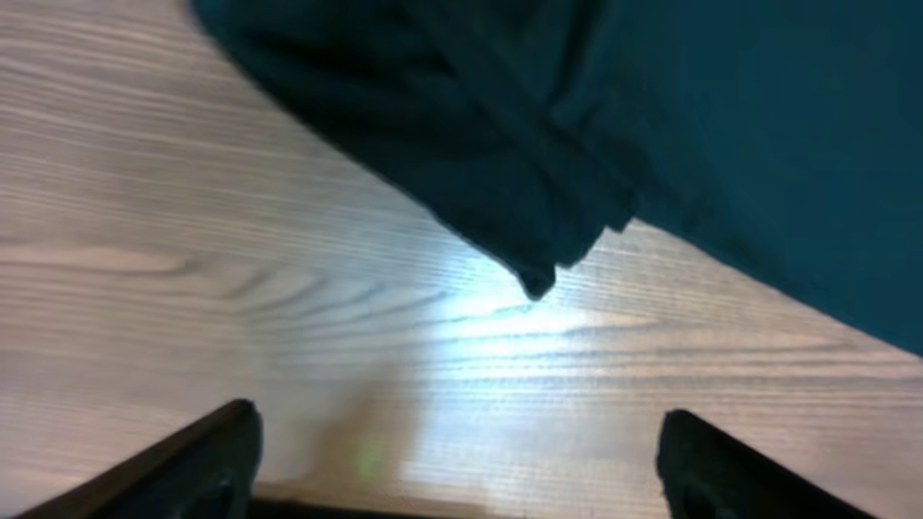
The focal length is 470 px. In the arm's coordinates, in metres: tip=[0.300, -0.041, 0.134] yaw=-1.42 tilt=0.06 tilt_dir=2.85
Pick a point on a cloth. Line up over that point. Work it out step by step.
Cloth: at (713, 117)
Where the gripper would land: (469, 185)
Gap right in the image ~ 0.103 m
Gap up in the image ~ 0.034 m
Image right, in the arm's axes = (cos(yaw), sin(yaw)) = (cos(-1.42), sin(-1.42)) = (0.150, -0.989)
Image up, in the arm's axes = (-sin(yaw), cos(yaw)) = (0.989, 0.150)
Move = gap right * image right + gap up * image up = 0.103 * (0.150, -0.989) + 0.034 * (0.989, 0.150) = (0.049, -0.097) m
Goal = tip + move = (0.300, -0.041) + (0.049, -0.097) = (0.349, -0.138) m
Length of the move = sqrt(0.049**2 + (-0.097)**2) = 0.109 m
Lined up before the move (within 0.02 m)? 0.109 >= 0.02, so no
